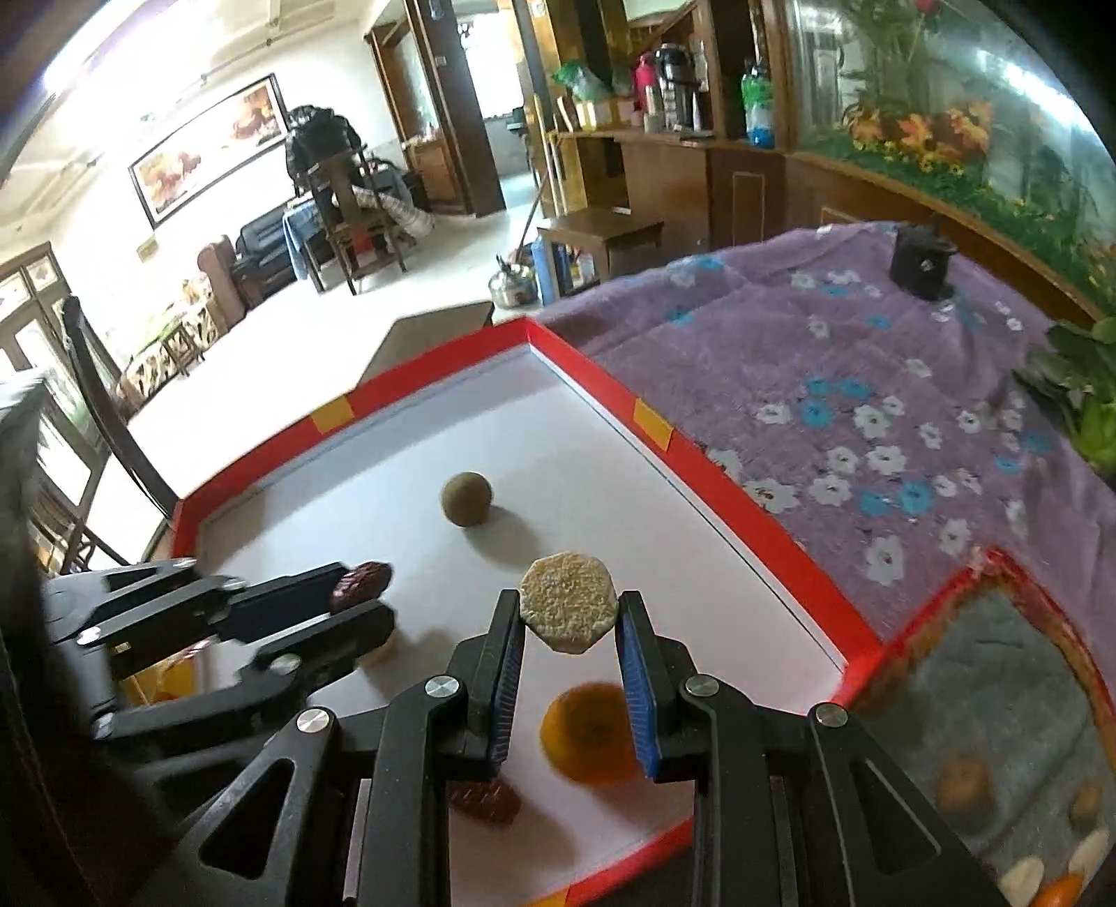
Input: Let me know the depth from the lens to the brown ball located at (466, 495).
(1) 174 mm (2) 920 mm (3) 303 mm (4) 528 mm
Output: (1)
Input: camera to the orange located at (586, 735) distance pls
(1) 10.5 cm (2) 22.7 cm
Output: (1)
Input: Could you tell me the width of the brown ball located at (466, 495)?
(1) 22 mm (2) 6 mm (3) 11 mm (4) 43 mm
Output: (1)
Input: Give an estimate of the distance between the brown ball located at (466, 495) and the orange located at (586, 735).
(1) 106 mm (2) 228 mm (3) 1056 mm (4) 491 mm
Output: (1)
